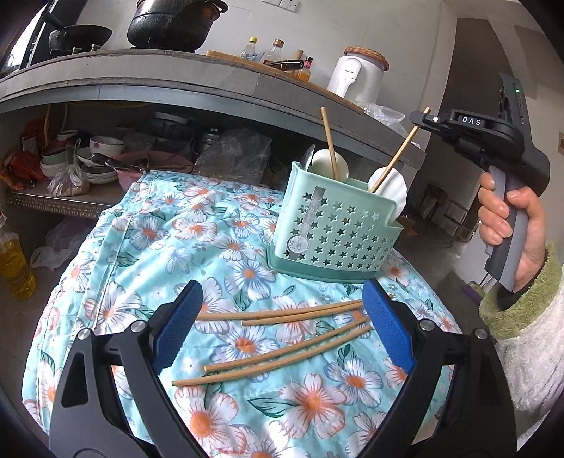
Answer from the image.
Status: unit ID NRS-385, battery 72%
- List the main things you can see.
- I can see a green basket holding utensils, wooden chopsticks, a flowered tablecloth, stacked bowls, a black pot, bottles, a white jug-like container and a hand holding a black device.
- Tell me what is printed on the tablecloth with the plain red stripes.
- The tablecloth isn't striped in red; it is light blue with a print of flowers and leaves.
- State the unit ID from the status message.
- The unit ID is NRS-385.
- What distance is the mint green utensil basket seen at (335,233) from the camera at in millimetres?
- 269 mm.
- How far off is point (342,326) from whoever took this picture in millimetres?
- 234 mm.
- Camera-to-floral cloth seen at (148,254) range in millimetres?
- 232 mm.
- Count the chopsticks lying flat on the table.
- Four chopsticks
